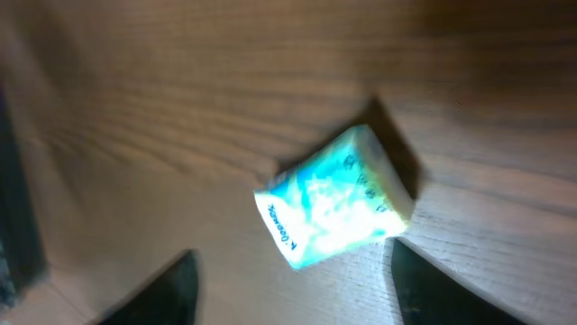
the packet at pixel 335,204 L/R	right
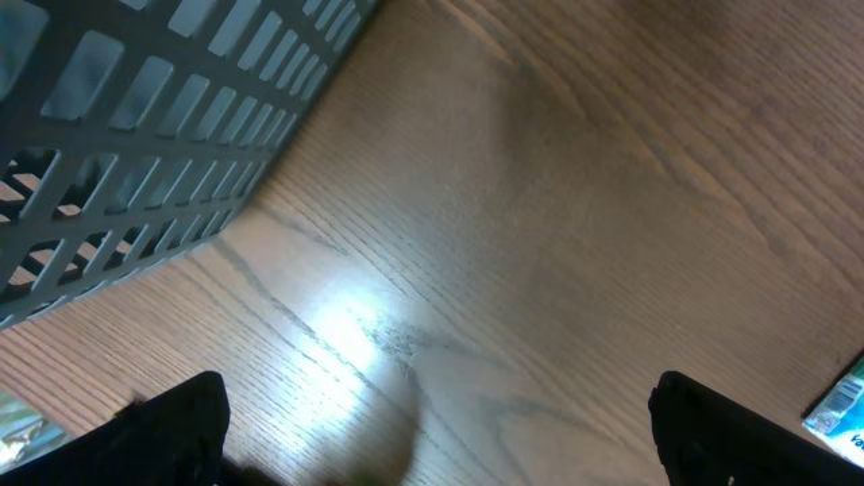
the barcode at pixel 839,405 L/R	right
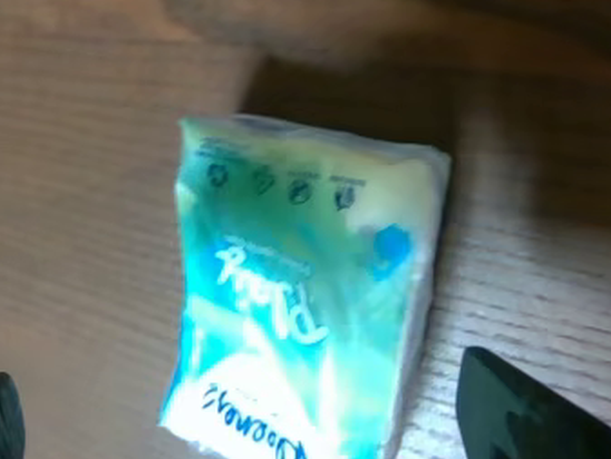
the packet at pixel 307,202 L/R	right
